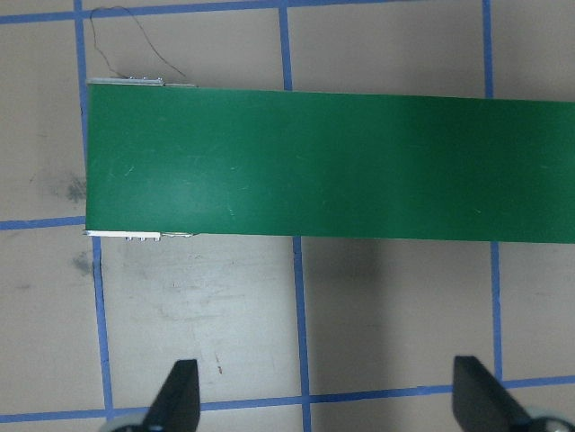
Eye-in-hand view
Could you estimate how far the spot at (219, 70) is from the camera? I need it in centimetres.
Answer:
49.5 cm
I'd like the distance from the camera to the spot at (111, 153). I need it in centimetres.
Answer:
42.5 cm
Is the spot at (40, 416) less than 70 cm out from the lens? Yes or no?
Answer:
Yes
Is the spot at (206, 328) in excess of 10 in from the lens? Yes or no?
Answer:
Yes
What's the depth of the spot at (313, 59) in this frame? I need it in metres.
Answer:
0.497 m
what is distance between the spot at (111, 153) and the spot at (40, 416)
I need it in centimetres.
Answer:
34.3 cm
